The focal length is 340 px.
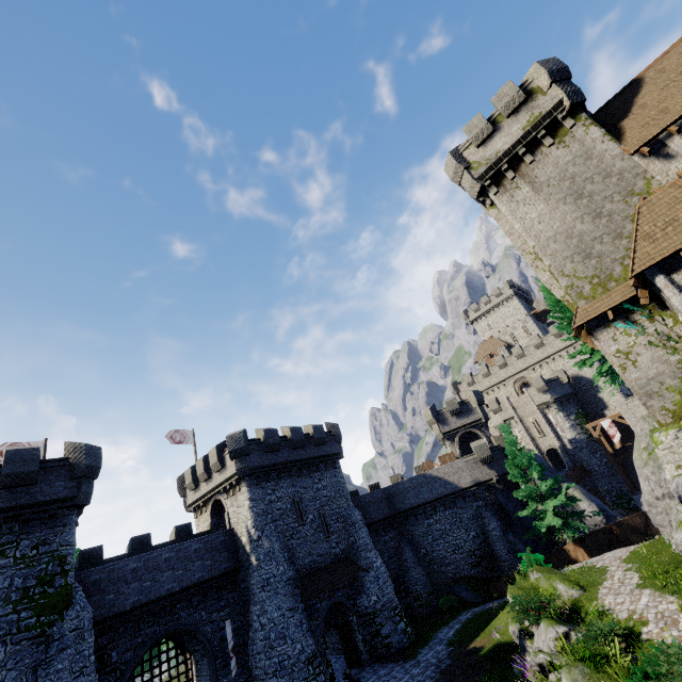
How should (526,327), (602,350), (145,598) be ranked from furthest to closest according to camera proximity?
(526,327) > (145,598) > (602,350)

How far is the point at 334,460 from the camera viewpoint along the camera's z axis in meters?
31.2

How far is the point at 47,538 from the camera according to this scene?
16969mm

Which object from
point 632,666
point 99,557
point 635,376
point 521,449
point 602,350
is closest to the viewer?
point 632,666

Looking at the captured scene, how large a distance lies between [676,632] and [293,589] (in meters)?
19.6

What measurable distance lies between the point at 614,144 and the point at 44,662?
119ft

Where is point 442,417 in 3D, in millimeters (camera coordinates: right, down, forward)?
(11882, 8896, 39812)

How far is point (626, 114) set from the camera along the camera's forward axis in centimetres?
1859

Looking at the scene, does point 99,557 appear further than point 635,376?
Yes

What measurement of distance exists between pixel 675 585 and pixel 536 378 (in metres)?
36.0

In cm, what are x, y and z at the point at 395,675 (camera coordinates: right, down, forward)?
(331, 2018, 2059)

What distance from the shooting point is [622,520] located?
24719 millimetres

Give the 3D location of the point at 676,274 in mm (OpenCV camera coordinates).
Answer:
(12976, -2579, 13203)

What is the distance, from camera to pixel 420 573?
101ft

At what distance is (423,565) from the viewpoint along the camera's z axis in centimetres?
3173

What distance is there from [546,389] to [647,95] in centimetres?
3567

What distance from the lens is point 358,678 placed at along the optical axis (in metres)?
22.1

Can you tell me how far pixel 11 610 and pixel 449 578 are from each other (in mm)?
30769

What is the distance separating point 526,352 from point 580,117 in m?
39.1

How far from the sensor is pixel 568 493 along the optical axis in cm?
3120

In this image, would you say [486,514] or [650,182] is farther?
[486,514]

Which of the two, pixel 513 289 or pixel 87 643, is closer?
pixel 87 643

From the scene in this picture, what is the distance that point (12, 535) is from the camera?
16281 millimetres
